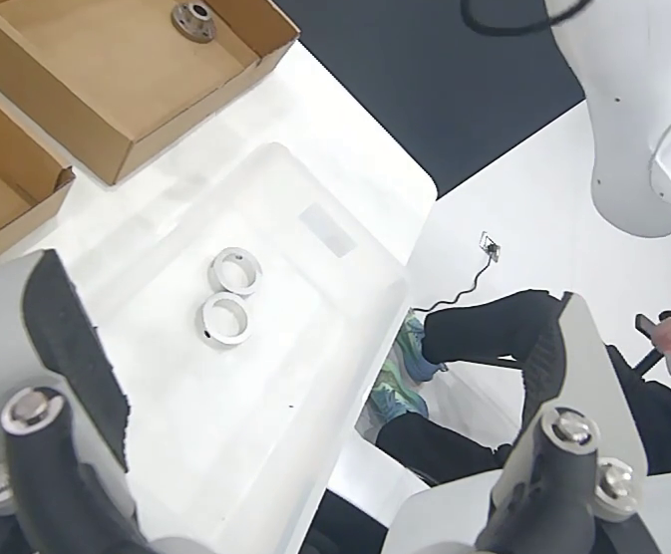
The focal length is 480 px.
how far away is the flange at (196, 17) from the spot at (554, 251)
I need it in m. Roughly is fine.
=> 2.73 m.
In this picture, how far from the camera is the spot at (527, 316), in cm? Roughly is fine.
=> 118 cm.
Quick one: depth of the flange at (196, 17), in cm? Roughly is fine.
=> 55 cm.
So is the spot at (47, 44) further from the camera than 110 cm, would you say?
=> No.
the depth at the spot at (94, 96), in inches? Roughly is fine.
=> 17 in.
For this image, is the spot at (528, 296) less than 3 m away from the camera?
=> Yes.
